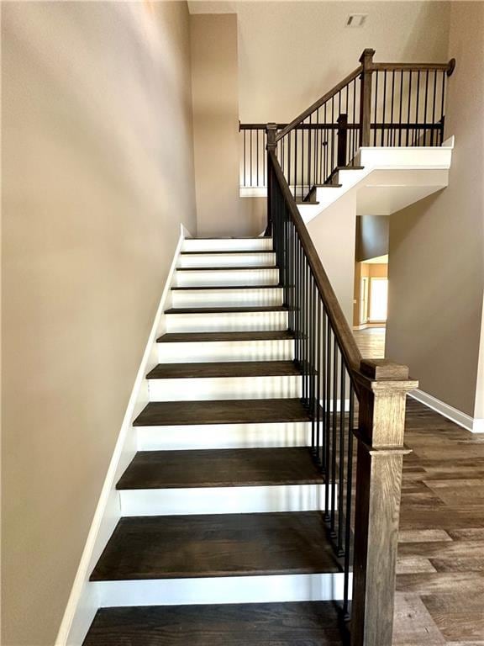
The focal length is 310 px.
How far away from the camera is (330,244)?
129 inches

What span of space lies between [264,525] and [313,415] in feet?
1.81

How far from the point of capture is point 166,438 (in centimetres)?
162

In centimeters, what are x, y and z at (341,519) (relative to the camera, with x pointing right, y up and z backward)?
(38, -75, -118)

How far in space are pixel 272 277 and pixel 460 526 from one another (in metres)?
2.07

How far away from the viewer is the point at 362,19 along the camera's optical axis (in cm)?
397

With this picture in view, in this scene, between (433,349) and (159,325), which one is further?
(433,349)

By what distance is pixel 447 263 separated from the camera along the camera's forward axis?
327 cm

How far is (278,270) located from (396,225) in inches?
104

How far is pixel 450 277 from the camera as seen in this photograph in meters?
3.22

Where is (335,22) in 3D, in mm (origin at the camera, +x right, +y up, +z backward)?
(1221, 3913, -3998)

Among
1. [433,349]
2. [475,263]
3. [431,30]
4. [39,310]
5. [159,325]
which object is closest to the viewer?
[39,310]

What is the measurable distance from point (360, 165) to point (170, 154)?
1.96 m

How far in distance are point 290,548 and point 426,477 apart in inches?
60.0

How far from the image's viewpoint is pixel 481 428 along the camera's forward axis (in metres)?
2.88

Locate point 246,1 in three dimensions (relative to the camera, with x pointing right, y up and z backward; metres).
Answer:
(0.06, 3.91, -3.73)

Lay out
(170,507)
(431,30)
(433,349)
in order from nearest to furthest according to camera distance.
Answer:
(170,507)
(433,349)
(431,30)

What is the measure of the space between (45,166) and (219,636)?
1625 millimetres

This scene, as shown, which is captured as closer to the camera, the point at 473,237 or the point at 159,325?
the point at 159,325

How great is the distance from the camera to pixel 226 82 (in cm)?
399

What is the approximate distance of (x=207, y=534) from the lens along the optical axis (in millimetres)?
1280

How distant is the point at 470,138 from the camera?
2918 millimetres
